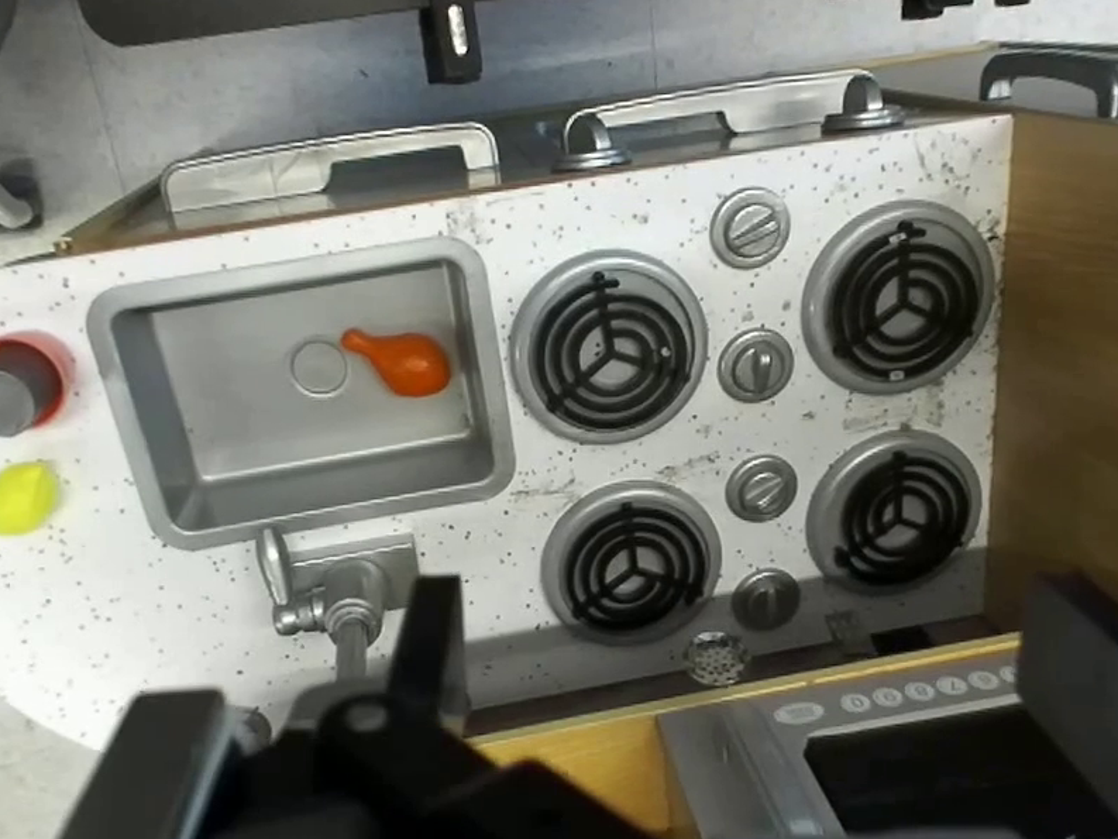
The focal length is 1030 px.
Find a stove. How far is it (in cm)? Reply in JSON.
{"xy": [756, 423], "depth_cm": 70.6}
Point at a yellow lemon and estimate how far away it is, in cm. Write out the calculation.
Location: (21, 497)
Opposite edges: (18, 463), (28, 534)
Size in pixels = sqrt((28 - 18)^2 + (534 - 463)^2) = 72 px
True size: about 4.9 cm
Depth = focal length * true size / size in pixels = 1030 * 4.9 / 72 = 70.1 cm
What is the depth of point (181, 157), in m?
1.11
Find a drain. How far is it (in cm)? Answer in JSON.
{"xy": [319, 364], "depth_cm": 74.4}
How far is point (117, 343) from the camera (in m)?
0.66
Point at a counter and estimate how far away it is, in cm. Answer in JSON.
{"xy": [110, 591], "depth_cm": 73.5}
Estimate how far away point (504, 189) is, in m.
0.64
